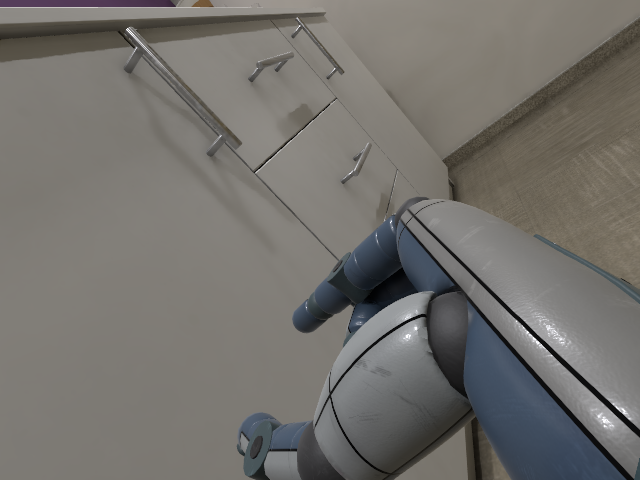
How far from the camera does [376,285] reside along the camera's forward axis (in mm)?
156

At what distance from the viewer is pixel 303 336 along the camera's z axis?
430 millimetres

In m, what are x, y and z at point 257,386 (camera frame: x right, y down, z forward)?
(-0.056, 0.131, 0.352)

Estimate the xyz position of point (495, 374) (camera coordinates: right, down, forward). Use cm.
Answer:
(2.9, 2.2, 6.5)

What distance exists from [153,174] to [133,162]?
0.069 ft

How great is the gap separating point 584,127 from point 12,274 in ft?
4.431

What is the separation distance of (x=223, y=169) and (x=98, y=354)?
273mm

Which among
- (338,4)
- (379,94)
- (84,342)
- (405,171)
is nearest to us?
(84,342)

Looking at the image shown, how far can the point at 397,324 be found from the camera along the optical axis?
0.273ft

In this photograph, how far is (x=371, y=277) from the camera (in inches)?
5.88

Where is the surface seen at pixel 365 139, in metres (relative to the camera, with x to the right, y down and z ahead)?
(0.111, -0.245, 0.959)

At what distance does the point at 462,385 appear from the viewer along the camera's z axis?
0.253 ft

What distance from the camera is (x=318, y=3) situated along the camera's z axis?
4.805ft

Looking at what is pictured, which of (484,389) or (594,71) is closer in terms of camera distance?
(484,389)

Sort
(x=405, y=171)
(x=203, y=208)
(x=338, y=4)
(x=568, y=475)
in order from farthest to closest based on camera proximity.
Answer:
(x=338, y=4) → (x=405, y=171) → (x=203, y=208) → (x=568, y=475)

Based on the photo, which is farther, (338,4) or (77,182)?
(338,4)

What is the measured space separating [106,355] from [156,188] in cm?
17.6

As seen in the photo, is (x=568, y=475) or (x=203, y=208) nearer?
(x=568, y=475)

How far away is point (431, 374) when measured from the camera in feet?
0.252

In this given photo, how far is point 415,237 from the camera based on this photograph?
4.24 inches

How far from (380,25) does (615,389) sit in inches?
64.04

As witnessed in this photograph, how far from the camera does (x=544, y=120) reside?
1376 millimetres

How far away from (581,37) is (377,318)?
165.8 cm
